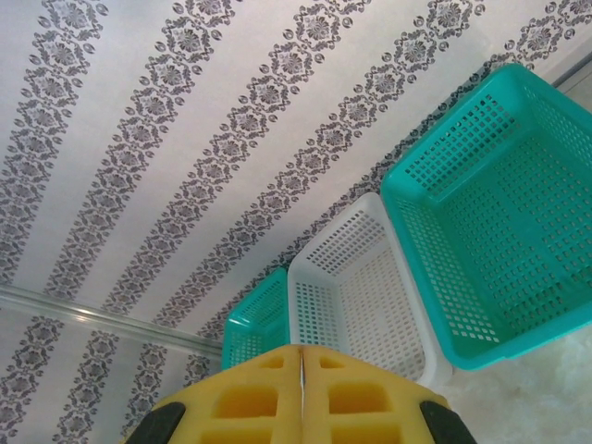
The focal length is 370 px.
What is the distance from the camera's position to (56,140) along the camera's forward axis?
0.597 metres

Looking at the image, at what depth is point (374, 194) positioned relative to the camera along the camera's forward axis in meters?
0.632

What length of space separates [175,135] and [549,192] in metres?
0.566

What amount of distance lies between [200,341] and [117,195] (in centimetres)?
56.0

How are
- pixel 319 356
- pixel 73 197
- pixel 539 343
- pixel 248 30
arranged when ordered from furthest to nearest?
1. pixel 73 197
2. pixel 248 30
3. pixel 539 343
4. pixel 319 356

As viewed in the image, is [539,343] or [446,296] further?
[446,296]

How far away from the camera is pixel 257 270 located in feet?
2.851

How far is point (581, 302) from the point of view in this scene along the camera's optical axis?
0.409m

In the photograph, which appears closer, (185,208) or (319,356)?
(319,356)

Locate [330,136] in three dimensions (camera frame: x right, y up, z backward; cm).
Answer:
(5.9, 15.2, -62.0)

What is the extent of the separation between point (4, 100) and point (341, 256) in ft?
2.041

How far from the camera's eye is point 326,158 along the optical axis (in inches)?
25.69

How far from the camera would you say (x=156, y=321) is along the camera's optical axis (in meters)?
1.001

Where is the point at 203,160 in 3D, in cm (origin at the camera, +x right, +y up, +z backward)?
(-16.3, 11.5, -64.2)

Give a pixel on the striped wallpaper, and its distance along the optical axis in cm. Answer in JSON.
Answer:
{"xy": [186, 139], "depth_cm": 61.0}

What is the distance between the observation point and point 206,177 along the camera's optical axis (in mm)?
669

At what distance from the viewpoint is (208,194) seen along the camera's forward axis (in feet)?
2.289

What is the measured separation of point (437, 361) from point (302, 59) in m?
0.440
